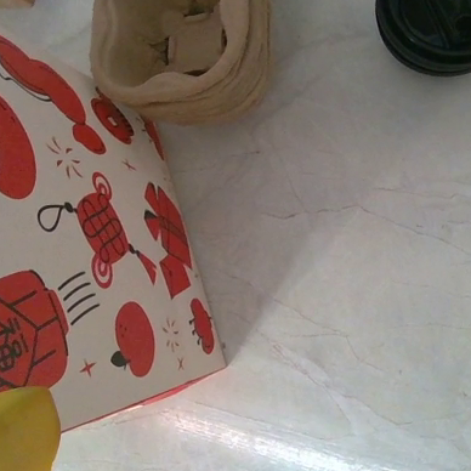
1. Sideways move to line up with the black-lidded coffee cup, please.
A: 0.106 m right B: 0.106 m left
A
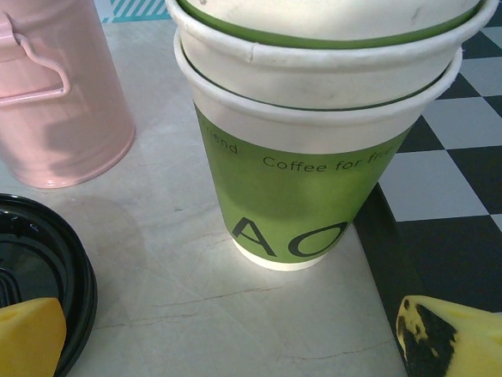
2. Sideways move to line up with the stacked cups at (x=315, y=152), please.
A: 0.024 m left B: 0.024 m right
B
